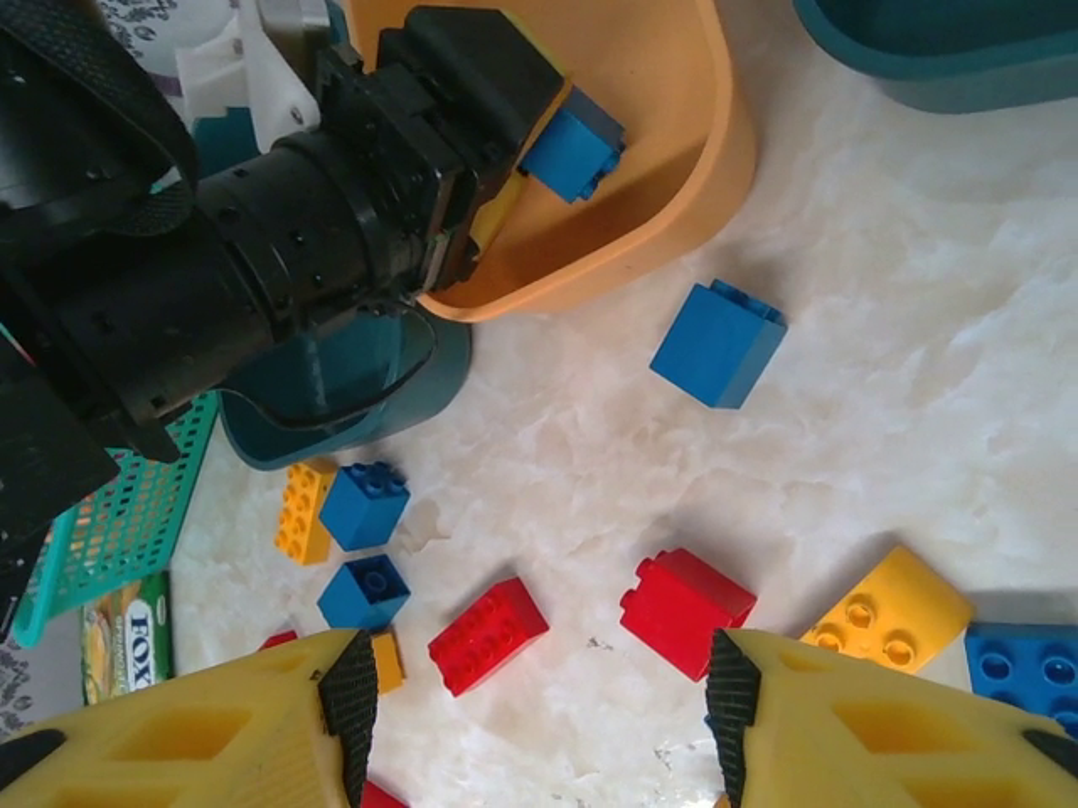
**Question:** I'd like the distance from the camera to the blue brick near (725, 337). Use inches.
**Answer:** It's about 10 inches away.

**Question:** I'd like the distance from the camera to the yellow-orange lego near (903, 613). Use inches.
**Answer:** It's about 9 inches away.

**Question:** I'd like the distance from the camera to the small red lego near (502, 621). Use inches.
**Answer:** It's about 13 inches away.

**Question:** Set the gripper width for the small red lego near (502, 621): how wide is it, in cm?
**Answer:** Somewhere near 3 centimetres.

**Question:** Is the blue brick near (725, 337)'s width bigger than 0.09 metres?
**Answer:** no

